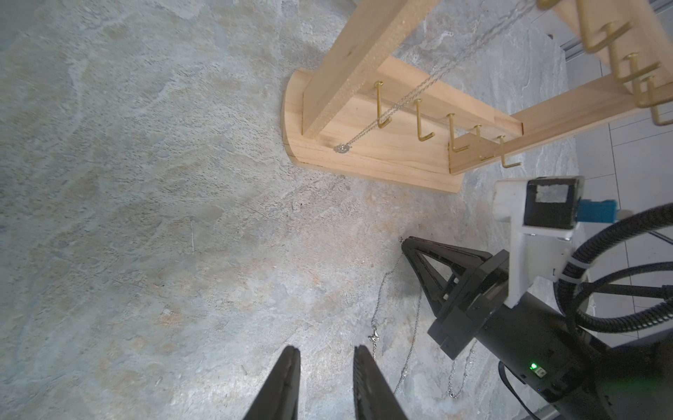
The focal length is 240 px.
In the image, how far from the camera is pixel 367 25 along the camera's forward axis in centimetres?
12.9

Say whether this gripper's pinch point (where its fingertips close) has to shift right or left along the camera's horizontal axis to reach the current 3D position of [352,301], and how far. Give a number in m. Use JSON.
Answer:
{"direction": "right", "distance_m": 0.025}

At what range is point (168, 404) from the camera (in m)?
0.155

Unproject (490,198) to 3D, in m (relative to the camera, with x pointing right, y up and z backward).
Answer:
(0.250, 0.031, -0.358)

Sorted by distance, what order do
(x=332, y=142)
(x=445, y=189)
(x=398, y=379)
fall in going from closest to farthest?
(x=332, y=142), (x=398, y=379), (x=445, y=189)

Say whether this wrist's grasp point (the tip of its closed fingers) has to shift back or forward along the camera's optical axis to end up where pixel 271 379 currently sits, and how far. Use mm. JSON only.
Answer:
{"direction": "back", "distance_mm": 21}

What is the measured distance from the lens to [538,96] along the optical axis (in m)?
0.468

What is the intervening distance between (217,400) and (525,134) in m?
0.347

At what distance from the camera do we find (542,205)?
0.164 meters

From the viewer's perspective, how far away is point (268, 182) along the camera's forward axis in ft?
0.667

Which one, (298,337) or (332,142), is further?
(332,142)

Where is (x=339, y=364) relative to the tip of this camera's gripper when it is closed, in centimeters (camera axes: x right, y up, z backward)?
(1.1, -7.3, -11.8)

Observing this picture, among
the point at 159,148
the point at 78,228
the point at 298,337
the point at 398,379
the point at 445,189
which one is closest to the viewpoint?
the point at 78,228

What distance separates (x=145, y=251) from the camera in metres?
0.159

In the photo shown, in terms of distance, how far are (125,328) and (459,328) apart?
0.242m

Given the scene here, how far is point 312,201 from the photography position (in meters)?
0.220

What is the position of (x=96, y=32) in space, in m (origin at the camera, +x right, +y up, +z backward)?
(-0.156, 0.120, -0.159)

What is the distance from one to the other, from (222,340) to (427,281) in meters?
0.193

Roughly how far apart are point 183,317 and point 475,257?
0.246m

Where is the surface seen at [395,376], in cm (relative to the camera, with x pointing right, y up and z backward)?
(7.0, -15.1, -24.1)

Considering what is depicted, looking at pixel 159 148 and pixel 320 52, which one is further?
pixel 320 52

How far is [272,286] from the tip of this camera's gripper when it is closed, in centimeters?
10.9

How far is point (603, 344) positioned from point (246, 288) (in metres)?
0.259

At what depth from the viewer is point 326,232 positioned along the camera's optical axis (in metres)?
0.223

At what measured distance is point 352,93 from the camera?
15.7cm

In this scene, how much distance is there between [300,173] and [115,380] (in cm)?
18.6

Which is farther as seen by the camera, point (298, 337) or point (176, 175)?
point (298, 337)
